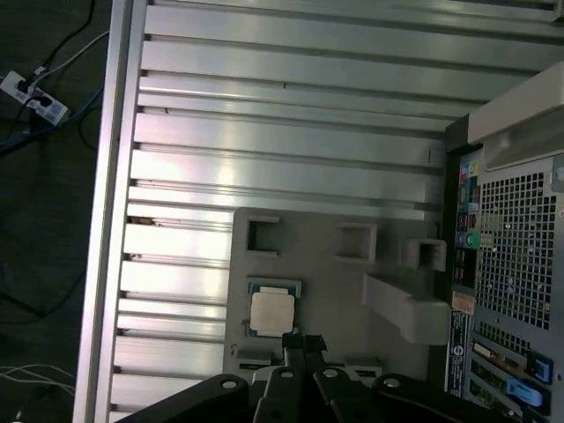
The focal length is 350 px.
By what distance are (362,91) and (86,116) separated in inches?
44.24

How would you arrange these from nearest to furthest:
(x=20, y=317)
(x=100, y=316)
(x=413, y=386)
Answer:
(x=413, y=386) < (x=100, y=316) < (x=20, y=317)

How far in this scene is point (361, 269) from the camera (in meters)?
0.368

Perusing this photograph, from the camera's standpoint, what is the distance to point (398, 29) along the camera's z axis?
1.253ft

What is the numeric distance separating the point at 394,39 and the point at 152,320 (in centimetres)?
40.2

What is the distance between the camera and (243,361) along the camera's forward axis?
33.8 cm

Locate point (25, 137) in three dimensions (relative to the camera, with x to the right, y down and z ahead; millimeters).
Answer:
(-843, -257, 1134)

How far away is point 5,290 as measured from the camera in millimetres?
1173

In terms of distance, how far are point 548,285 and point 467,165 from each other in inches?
5.87

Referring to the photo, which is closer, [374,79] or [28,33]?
[374,79]

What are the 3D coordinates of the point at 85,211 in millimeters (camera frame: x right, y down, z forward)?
(-672, -16, 1182)

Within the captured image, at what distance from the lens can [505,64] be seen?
1.256 feet

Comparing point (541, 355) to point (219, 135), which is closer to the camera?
point (541, 355)

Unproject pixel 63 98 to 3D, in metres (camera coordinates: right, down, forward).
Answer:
(-0.754, -0.406, 1.192)

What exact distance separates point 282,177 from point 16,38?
4.439ft

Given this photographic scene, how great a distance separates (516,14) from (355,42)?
185 mm

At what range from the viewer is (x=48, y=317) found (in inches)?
46.25

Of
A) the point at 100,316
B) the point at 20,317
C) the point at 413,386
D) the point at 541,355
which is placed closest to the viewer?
the point at 413,386

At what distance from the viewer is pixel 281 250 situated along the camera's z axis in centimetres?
36.6

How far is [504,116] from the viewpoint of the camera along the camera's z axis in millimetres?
272

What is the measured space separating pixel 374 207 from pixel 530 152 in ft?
0.493

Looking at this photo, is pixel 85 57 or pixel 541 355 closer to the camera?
pixel 541 355

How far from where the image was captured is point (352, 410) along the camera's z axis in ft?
0.296
